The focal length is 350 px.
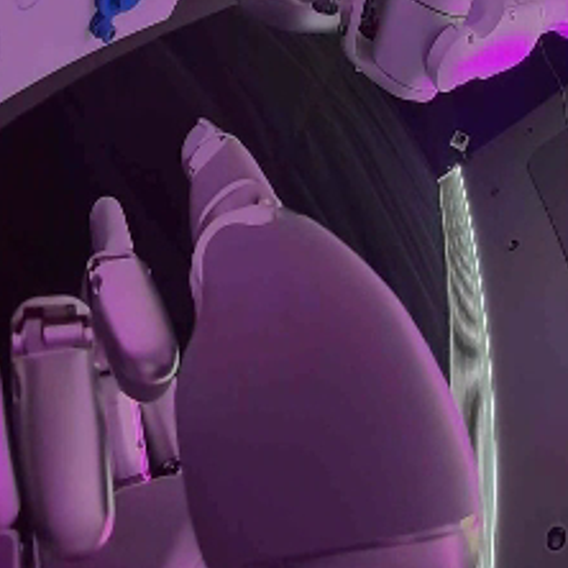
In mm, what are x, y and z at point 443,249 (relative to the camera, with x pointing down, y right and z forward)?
(-184, 1132, 2335)

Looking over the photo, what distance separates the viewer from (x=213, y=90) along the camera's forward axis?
90.0 cm

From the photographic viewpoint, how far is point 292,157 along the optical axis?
3.690 feet

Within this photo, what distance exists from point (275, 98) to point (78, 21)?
1028mm

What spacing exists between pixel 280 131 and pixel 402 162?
4.664 feet

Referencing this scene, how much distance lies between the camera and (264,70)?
1199 millimetres

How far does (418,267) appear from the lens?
1748mm

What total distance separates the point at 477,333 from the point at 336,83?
4.268ft

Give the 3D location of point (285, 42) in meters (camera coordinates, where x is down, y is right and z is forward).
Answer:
(-0.895, 0.038, 1.463)

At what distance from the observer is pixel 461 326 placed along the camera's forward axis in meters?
1.80

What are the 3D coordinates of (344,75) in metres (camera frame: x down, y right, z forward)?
(-1.011, 0.402, 1.982)

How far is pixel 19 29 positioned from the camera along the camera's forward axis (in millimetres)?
165

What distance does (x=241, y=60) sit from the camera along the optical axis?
1.10 meters

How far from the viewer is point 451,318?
189.1 centimetres

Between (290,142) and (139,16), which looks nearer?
(139,16)

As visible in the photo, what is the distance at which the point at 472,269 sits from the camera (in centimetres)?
200.5

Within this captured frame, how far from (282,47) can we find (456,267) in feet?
4.95

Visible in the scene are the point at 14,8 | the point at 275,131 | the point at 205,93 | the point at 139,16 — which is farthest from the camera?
the point at 275,131

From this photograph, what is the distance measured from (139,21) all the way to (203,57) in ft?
2.18

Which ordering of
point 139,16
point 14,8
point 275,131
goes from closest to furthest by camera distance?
point 14,8, point 139,16, point 275,131

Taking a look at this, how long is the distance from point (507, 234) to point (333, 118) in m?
1.28

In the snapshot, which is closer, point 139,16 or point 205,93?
point 139,16

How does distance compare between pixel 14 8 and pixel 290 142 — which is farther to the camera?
pixel 290 142
